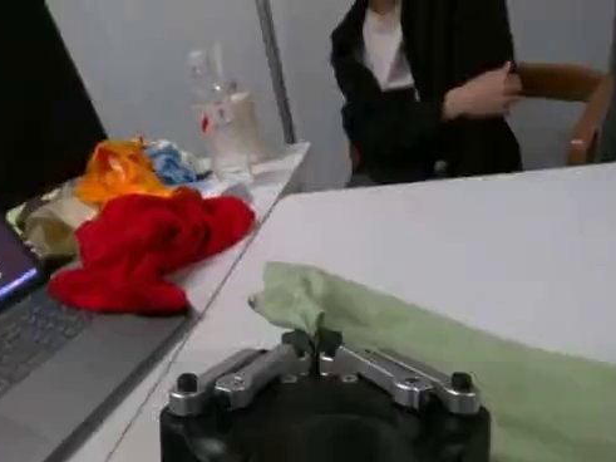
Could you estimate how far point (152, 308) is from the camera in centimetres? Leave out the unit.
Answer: 40.0
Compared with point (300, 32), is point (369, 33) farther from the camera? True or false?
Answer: false
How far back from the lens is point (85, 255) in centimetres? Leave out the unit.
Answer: 46.2
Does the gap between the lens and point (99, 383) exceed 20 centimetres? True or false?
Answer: true
